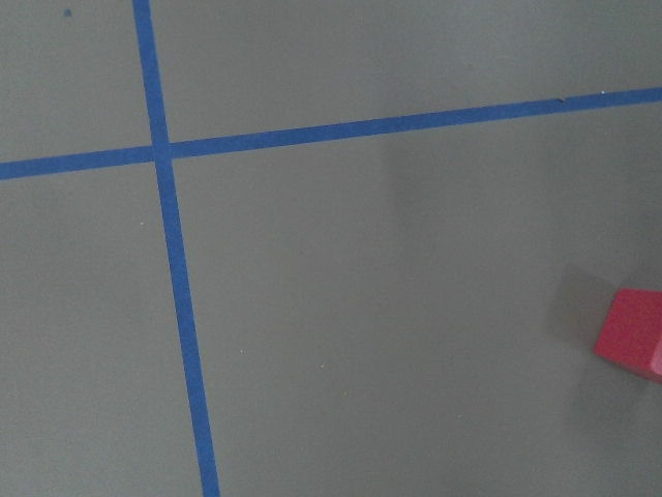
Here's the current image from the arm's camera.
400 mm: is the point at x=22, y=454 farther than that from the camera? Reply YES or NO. NO
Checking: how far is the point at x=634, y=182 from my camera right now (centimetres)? about 33.4 cm
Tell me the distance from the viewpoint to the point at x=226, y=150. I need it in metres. about 0.302 m
